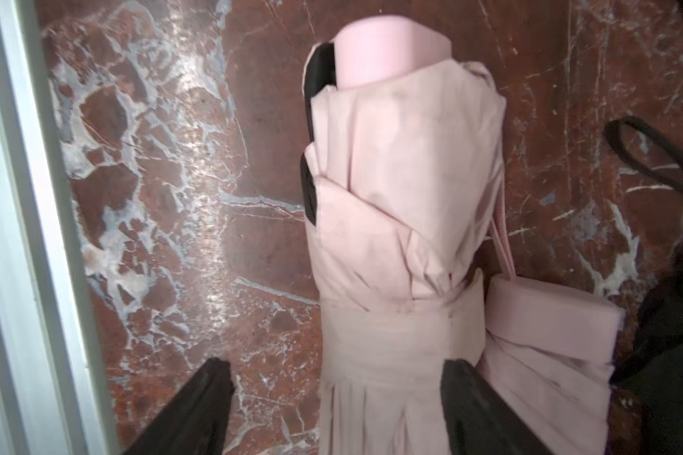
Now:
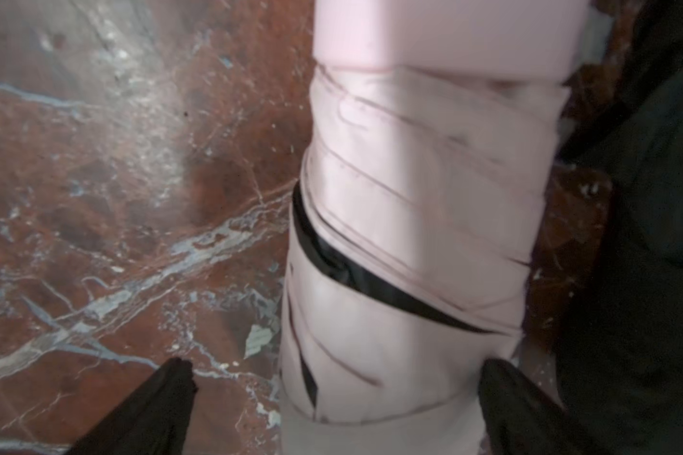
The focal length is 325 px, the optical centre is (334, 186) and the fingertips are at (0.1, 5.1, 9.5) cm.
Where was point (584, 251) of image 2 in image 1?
[630, 447]
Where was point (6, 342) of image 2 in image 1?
[255, 446]
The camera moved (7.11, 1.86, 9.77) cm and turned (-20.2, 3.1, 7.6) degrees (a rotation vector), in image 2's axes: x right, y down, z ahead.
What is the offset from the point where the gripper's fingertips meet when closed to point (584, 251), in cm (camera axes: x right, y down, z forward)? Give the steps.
Match in image 1: (630, 447)
Lens distortion: small, but non-square pixels can throw off triangulation
Depth ~ 11.9 cm
Right of the camera ~ 9.2 cm
Down from the camera ~ 2.2 cm
Offset = (right, down, depth) - fingertips = (9.2, 2.2, 11.9) - (0.1, 5.1, 9.5) = (9.1, -2.9, 2.4) cm
Between the fingers? no
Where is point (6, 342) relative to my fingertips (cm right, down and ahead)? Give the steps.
Match in image 1: (255, 446)
Lens distortion: small
With the camera's turn undone = (255, 446) rotated by (20.2, -3.1, -7.6) degrees = (275, 304)
Shift in x = 275 - 6 = 269 px
Pixels from centre = 275 - 334 = -59 px
Depth = (focal length * move right - pixels from centre * move ahead) / shift = (325 * 7.11 - (-59) * 9.77) / 269 = (2310.75 - (-576.43)) / 269 = 2887.18 / 269 = 10.7 cm
Right of the camera ~ -10.9 cm
Down from the camera ~ 4.8 cm
Offset = (right, down, depth) - fingertips = (-10.9, 4.8, 10.7) - (0.1, 5.1, 9.5) = (-11.0, -0.3, 1.2) cm
Between the fingers? no
